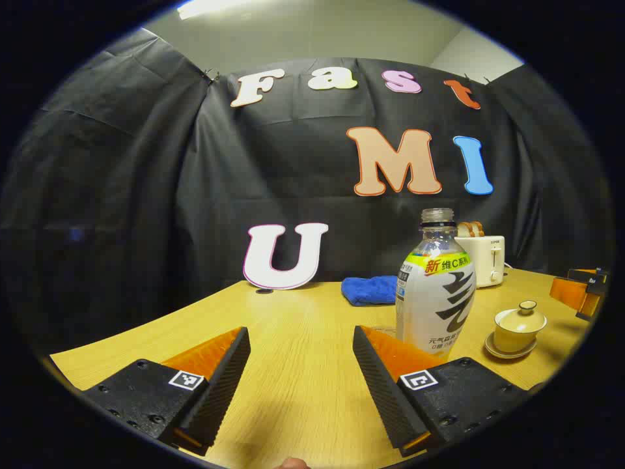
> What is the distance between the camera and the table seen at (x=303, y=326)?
From the lens, the table seen at (x=303, y=326) is about 35.6 centimetres away.
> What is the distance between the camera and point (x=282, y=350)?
From the lens, point (x=282, y=350) is about 26.4 centimetres away.
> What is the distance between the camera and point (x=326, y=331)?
From the lens, point (x=326, y=331) is about 33.3 centimetres away.
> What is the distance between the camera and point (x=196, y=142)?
From the lens, point (x=196, y=142) is about 77.9 centimetres away.
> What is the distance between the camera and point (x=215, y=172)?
From the lens, point (x=215, y=172) is about 80.9 centimetres away.
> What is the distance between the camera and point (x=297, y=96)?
From the lens, point (x=297, y=96) is about 86.7 centimetres away.
